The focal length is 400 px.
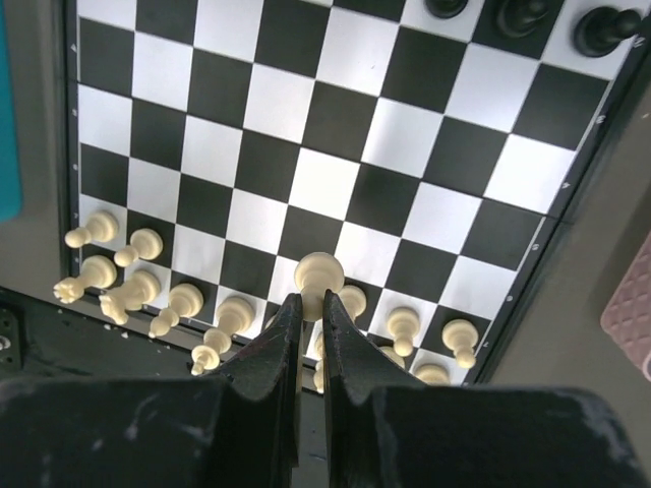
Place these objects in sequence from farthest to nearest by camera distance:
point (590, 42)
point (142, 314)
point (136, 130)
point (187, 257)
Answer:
point (142, 314), point (187, 257), point (136, 130), point (590, 42)

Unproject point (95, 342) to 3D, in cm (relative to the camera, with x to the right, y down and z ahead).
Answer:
(-19.9, 8.2, 34.1)

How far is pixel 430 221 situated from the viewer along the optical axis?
0.231 meters

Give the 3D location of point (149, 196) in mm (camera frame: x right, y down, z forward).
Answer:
(-115, -33, 258)

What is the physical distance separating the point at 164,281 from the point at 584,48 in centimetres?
27.9

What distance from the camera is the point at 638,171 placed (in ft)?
0.727

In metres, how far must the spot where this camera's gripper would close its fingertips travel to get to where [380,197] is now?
0.102

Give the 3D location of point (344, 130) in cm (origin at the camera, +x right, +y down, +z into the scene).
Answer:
(1.0, -6.5, 22.0)

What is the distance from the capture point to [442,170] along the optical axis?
0.219 meters

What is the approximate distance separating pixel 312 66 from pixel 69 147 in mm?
168

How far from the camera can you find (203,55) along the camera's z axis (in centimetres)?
21.9

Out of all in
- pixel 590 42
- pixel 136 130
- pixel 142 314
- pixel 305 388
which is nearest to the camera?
pixel 305 388

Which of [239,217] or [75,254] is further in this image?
[75,254]

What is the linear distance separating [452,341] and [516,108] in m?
0.137

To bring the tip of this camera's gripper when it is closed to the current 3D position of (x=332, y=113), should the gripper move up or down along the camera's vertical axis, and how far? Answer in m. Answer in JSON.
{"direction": "up", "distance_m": 0.094}

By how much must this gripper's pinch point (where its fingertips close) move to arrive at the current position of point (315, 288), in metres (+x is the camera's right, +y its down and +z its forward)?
(0.000, -0.005, 0.003)

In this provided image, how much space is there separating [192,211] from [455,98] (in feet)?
0.557

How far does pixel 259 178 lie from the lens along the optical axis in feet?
0.786

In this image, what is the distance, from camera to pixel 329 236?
0.245 m

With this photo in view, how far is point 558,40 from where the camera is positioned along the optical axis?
7.38 inches

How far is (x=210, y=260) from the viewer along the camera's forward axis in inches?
10.54

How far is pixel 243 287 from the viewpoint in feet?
0.887

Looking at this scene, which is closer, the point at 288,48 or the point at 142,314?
the point at 288,48

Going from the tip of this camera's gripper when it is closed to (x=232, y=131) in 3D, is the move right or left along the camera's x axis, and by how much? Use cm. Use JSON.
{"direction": "left", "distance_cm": 5.1}

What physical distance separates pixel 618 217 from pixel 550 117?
82mm

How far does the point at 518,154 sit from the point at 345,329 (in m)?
0.159

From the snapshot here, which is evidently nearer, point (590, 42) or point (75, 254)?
point (590, 42)
